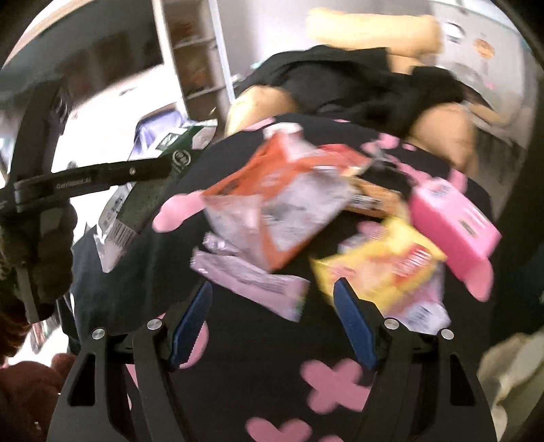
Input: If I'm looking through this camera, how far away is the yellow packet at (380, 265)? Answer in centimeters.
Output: That's 15.0 cm.
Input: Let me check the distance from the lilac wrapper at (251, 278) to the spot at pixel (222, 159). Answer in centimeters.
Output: The distance is about 25.5 cm.
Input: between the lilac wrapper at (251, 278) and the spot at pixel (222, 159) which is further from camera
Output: Probably the spot at pixel (222, 159).
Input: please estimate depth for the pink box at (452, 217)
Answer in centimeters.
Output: The camera is 15.7 cm from the pink box at (452, 217).
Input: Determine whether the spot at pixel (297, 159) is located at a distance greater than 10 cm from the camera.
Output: yes
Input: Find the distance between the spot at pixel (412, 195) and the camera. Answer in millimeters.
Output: Estimated at 249 mm.
